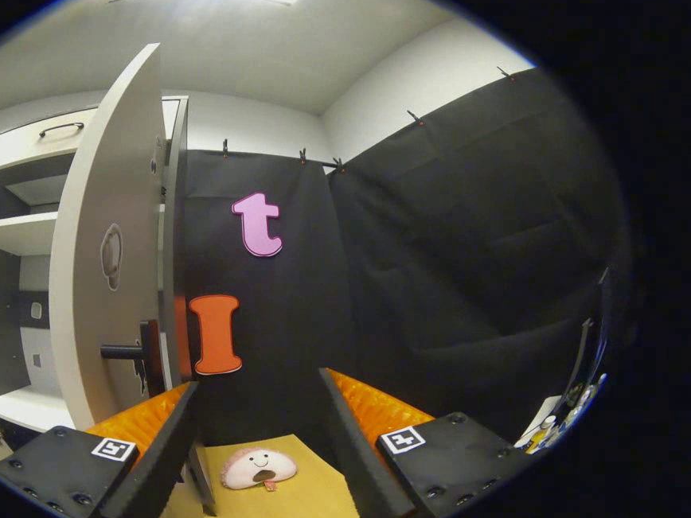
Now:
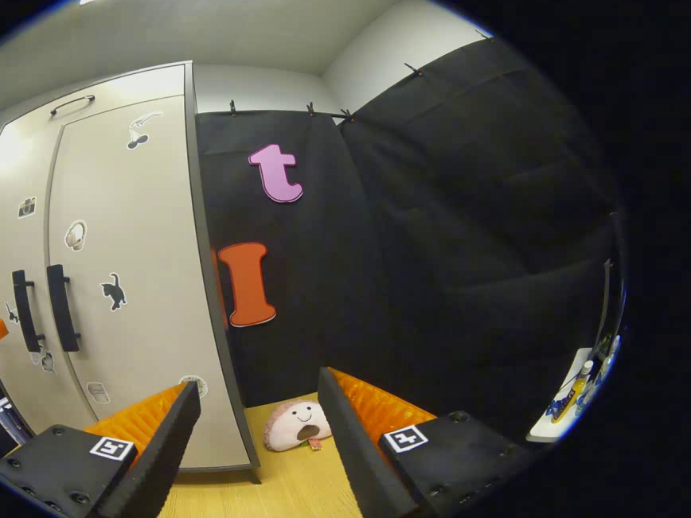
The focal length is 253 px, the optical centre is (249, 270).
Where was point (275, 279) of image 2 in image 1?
[245, 332]
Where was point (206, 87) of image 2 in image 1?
[202, 122]
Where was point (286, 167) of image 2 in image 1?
[269, 219]
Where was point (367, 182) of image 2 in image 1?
[349, 238]
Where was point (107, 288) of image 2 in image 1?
hidden
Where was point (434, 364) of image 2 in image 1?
hidden
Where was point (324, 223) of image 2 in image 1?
[299, 278]
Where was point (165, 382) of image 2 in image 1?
hidden
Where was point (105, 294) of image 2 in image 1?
hidden
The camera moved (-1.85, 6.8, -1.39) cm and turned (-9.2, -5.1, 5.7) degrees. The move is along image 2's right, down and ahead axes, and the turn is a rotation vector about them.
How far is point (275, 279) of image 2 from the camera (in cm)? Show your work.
Same point in image 1: (245, 332)
Lens distortion: too large to triangulate
Depth ≈ 89.3 cm
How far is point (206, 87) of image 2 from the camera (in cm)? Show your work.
Same point in image 1: (202, 122)
Lens distortion: too large to triangulate
Depth ≈ 118.0 cm
